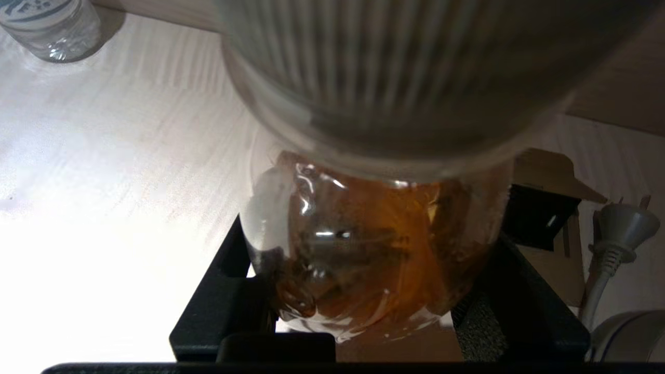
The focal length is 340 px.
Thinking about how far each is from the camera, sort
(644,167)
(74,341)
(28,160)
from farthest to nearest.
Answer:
(644,167) → (28,160) → (74,341)

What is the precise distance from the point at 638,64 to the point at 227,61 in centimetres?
32.4

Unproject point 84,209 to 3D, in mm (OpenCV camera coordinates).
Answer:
(-183, 15, 246)

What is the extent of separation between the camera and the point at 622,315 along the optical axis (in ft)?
0.78

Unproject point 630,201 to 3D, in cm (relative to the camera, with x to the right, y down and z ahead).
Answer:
(26.3, 1.1, 29.2)

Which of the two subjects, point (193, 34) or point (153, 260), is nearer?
point (153, 260)

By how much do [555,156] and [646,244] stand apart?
0.10m

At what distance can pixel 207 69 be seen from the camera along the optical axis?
30.4 cm

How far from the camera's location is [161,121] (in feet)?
0.92

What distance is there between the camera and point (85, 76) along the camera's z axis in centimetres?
28.8

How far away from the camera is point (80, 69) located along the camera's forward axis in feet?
0.95

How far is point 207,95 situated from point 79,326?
19.8cm

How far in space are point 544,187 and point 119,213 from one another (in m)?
0.32

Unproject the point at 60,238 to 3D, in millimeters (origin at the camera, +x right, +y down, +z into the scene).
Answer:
(-194, 35, 237)

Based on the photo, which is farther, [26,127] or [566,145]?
[566,145]

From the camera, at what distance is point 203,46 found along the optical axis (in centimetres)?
30.9

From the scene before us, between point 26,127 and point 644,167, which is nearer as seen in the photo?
point 26,127

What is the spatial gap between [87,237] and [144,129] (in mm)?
94

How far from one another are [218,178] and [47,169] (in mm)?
128

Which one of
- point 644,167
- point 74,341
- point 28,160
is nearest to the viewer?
point 74,341

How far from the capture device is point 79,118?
0.898 feet

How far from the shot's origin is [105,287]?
228 mm

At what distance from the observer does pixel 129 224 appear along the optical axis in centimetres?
24.6
